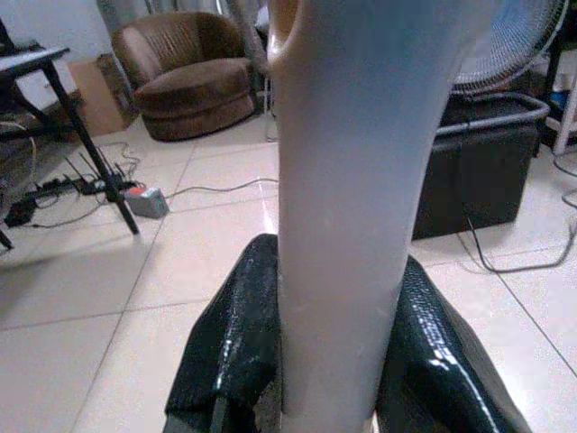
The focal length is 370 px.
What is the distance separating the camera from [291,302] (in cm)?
6.2

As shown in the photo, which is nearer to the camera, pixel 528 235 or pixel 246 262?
pixel 246 262

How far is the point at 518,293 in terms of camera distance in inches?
35.17

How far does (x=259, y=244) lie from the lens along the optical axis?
0.076 m

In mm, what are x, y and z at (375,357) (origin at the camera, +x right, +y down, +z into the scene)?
(14, 25, 65)

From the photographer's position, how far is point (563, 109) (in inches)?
51.40

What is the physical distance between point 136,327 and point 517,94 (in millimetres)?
1257

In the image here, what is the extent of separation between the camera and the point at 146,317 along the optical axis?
0.996m

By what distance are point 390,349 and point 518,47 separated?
1106 millimetres

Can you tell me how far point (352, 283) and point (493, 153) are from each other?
1.052 meters

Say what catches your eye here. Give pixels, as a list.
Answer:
- broom handle [356,180]

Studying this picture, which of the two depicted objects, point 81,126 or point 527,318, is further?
point 81,126

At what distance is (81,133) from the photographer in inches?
43.50

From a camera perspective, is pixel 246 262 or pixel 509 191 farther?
pixel 509 191

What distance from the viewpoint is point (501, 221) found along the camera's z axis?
1.082 metres

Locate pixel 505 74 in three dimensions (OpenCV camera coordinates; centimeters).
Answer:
(53.3, -36.3, 93.1)

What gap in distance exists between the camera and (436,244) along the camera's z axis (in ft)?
3.499

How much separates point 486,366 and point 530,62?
43.36 inches
